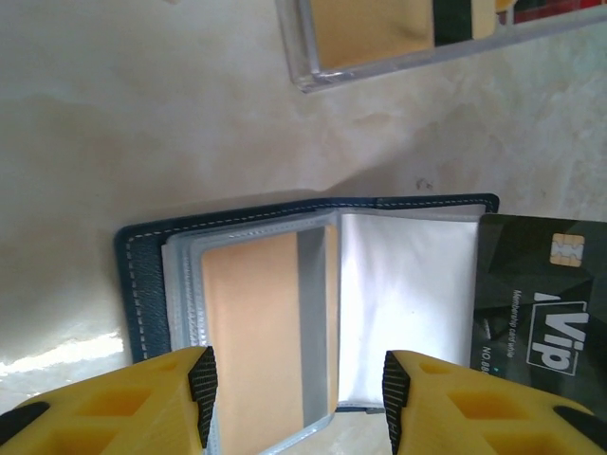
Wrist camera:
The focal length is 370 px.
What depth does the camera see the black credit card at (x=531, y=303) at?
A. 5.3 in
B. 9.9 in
A.
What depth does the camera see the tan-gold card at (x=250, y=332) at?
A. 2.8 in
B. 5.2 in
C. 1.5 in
B.
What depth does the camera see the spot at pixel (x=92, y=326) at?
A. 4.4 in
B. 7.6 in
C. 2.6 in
A.
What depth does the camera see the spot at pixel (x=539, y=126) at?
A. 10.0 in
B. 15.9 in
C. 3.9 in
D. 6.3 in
A.
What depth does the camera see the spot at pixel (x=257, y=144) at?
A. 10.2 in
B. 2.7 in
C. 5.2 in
C.
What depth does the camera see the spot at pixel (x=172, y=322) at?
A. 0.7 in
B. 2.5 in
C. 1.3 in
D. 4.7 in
D.
